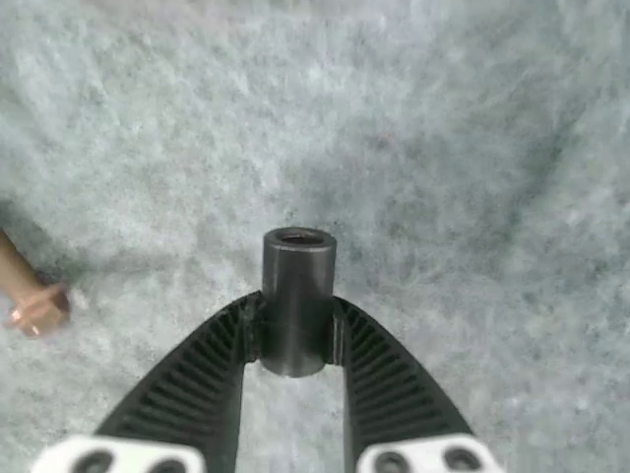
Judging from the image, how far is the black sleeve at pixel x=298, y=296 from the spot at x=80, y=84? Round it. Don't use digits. Nine centimetres
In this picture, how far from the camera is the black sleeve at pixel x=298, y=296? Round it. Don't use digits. Eleven centimetres
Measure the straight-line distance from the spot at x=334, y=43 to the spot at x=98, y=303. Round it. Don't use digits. Eleven centimetres
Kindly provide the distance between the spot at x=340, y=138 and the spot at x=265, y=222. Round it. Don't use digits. Three centimetres
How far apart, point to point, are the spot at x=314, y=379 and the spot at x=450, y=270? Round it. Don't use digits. Six centimetres
